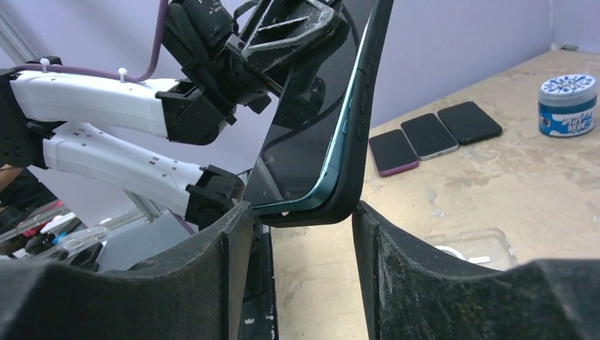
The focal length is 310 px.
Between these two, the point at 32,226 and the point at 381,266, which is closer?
the point at 381,266

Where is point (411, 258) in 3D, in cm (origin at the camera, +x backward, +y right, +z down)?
(-7.7, 2.7, 2.1)

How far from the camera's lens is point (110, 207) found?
3.058 feet

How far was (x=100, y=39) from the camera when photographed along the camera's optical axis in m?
0.578

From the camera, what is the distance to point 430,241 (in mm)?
383

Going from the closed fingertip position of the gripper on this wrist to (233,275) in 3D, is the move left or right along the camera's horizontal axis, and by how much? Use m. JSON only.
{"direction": "left", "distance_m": 0.023}

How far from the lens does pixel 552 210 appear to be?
0.356 metres

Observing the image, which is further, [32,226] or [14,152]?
[32,226]

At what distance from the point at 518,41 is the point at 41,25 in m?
0.978

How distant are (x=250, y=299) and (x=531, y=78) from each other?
0.666m

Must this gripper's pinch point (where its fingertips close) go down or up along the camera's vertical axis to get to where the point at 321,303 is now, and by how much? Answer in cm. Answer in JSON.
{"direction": "down", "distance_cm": 14.3}

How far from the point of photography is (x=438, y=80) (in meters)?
0.704

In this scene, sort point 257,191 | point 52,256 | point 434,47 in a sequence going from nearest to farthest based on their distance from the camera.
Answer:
point 257,191, point 434,47, point 52,256

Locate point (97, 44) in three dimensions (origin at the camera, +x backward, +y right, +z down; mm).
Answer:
(-582, -399, -249)

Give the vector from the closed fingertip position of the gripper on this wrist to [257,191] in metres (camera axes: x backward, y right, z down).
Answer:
(-0.002, -0.022, -0.007)

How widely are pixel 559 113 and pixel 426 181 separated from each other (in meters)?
0.200

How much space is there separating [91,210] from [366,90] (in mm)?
1077

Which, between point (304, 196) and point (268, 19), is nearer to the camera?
point (304, 196)

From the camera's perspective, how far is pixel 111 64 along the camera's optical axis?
601 millimetres

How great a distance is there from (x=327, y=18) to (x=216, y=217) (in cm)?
30.9

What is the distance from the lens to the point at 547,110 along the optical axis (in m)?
0.436

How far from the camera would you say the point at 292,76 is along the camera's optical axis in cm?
19.2

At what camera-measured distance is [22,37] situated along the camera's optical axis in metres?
0.564

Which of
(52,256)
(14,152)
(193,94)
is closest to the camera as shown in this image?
(193,94)

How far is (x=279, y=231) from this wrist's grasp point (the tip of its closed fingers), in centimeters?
39.2

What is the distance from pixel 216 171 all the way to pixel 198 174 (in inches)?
1.06

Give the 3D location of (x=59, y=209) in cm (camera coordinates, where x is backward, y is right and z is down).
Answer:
(-123.1, -99.7, 13.8)
